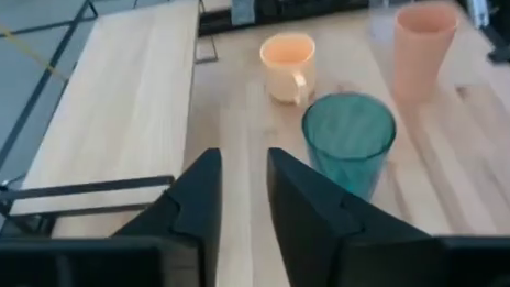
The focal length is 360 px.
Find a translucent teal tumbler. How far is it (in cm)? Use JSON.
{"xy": [350, 140], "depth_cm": 41.7}
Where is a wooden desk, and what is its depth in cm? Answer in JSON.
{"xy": [496, 140], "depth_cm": 47.5}
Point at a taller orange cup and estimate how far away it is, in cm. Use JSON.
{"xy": [422, 50], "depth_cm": 48.0}
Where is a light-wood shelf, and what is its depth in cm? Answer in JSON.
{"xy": [129, 101], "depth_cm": 47.6}
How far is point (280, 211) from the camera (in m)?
0.091
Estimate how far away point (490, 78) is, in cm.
54.8
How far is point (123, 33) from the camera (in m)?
0.602
